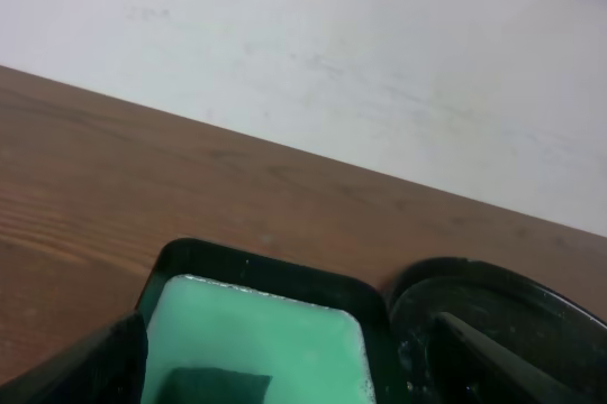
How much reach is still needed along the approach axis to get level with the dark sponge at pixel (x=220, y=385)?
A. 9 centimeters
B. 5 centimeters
A
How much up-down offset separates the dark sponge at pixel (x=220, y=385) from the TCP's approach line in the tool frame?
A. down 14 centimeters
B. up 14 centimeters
A
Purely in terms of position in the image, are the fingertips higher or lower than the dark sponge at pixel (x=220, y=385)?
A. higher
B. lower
A
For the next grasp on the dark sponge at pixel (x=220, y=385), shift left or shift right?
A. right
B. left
B
